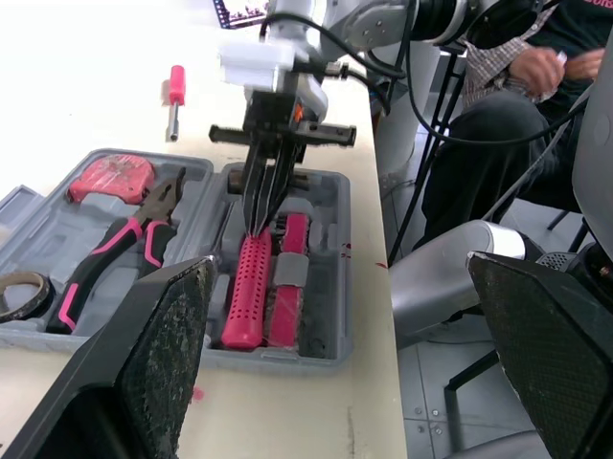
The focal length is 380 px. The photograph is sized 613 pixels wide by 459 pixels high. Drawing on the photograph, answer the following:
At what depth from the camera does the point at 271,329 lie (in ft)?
0.749

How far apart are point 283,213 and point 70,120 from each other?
29.7 cm

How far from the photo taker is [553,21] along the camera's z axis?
88.5 cm

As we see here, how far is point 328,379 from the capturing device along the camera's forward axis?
22.6 centimetres

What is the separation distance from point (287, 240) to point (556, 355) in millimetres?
224

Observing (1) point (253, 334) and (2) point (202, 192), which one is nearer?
(1) point (253, 334)

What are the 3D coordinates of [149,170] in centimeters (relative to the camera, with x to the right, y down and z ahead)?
(-14.1, -5.3, 33.4)

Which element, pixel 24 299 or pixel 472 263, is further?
pixel 24 299

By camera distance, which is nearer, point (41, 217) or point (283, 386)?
point (283, 386)

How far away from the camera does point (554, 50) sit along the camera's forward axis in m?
0.884

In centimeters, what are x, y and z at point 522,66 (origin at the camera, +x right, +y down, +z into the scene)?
(48.1, -36.9, 83.5)

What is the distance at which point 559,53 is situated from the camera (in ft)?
2.810

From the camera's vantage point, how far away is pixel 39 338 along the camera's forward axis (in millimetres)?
221

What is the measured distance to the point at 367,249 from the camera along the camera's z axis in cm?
30.7

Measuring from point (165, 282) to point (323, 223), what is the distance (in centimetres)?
24.1

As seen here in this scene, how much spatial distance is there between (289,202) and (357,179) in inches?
3.68

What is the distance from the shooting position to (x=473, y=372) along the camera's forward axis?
0.879 m
